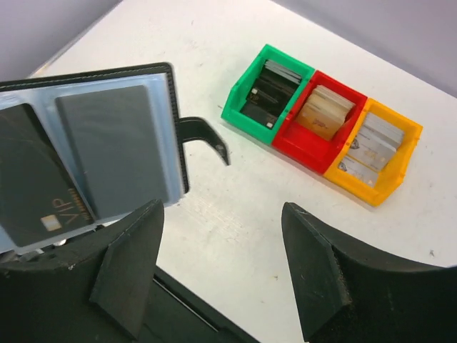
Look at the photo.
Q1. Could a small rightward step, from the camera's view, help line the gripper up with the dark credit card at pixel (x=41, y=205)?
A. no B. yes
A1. A

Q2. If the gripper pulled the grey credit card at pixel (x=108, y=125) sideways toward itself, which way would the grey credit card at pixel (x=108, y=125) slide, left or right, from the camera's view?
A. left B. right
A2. B

